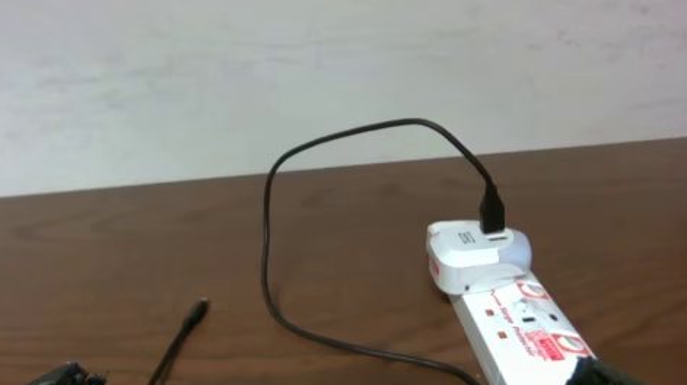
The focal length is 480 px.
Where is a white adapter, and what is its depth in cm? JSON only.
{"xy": [525, 341], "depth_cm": 29.3}
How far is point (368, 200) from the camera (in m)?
0.529
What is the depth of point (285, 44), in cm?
53.8
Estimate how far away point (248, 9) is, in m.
0.517
